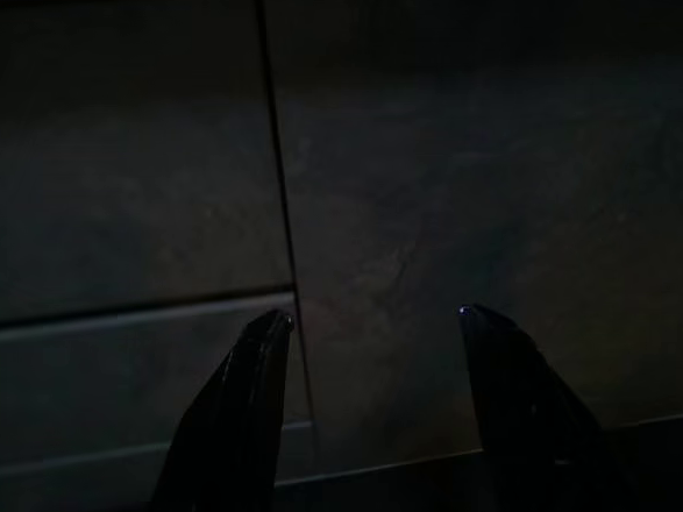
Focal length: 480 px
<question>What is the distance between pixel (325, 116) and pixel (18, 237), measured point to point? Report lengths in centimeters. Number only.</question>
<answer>17.0</answer>
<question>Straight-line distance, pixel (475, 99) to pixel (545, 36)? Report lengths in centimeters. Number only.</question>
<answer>3.7</answer>
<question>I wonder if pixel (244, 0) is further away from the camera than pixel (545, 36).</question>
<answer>No</answer>
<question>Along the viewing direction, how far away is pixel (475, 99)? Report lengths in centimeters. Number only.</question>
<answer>21.9</answer>
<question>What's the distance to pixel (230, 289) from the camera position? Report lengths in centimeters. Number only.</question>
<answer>30.1</answer>
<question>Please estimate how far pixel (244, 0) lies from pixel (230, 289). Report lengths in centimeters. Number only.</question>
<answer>17.6</answer>
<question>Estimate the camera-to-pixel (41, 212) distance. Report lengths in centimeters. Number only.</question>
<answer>23.1</answer>
